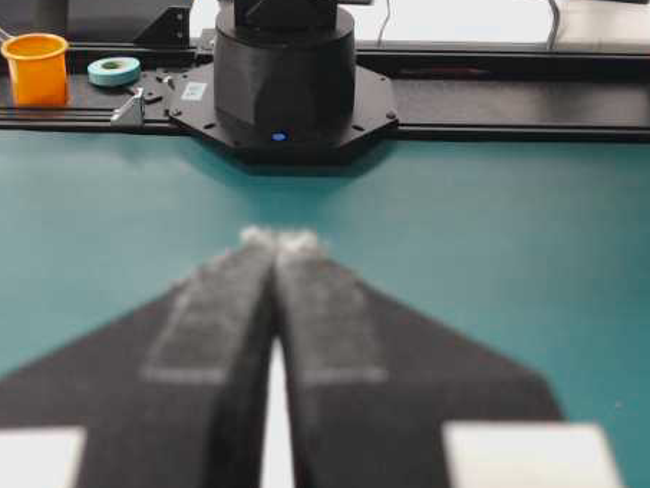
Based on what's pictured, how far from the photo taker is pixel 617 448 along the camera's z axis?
54.0cm

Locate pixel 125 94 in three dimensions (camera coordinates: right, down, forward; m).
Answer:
(-0.196, -0.148, 0.908)

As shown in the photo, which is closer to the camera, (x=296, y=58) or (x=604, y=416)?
(x=604, y=416)

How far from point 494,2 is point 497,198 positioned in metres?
0.56

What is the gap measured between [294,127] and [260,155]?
42 millimetres

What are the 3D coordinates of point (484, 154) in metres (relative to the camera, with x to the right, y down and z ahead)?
(0.144, -0.081, 0.850)

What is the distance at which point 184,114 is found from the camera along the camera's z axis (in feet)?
2.76

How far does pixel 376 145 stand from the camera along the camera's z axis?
2.790 ft

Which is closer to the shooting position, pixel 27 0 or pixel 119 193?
pixel 119 193

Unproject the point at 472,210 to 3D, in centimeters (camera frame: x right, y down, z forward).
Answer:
(12.0, -2.7, 76.1)

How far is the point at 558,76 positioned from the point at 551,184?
0.25 m

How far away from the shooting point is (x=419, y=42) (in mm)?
1033

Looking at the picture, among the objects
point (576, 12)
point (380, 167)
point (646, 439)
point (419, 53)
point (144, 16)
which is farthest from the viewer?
point (144, 16)

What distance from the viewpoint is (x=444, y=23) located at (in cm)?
116.3

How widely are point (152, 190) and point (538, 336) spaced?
329mm

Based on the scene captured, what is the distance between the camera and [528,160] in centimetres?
84.4

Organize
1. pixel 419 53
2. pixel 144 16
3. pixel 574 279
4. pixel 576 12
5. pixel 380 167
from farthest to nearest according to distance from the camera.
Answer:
1. pixel 144 16
2. pixel 576 12
3. pixel 419 53
4. pixel 380 167
5. pixel 574 279

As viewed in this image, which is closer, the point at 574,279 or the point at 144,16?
the point at 574,279

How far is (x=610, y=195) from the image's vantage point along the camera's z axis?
2.614 feet

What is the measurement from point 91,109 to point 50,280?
28.2 centimetres

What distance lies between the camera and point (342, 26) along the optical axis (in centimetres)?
79.8

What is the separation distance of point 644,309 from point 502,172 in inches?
8.16

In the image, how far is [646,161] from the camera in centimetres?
85.8
